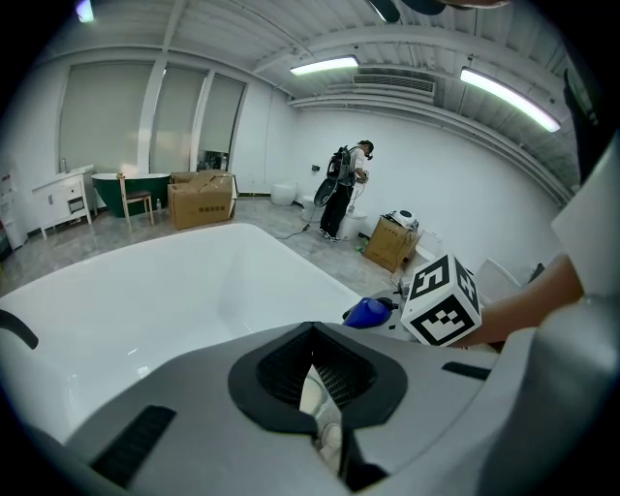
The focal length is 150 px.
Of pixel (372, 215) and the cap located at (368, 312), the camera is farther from pixel (372, 215).
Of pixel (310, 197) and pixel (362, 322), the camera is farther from pixel (310, 197).
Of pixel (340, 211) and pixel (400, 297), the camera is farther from pixel (340, 211).
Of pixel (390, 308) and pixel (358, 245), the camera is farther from pixel (358, 245).
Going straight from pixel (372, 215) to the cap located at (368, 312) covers 300cm.
